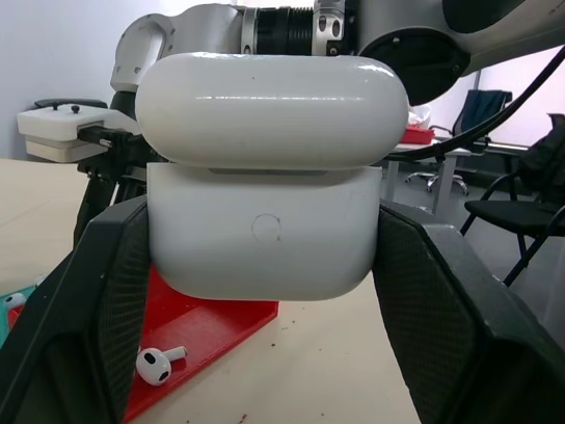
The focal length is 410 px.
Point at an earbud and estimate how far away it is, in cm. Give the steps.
Position in the image: (153, 367)
Edge pixels: (160, 350), (163, 384)
Size in pixels = sqrt((163 - 160)^2 + (384 - 350)^2) = 34 px
True size ≈ 1.6 cm
Depth = focal length * true size / size in pixels = 410 * 1.6 / 34 = 19.3 cm
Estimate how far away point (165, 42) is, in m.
0.278
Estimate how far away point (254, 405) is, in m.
0.214
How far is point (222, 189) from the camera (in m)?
0.084
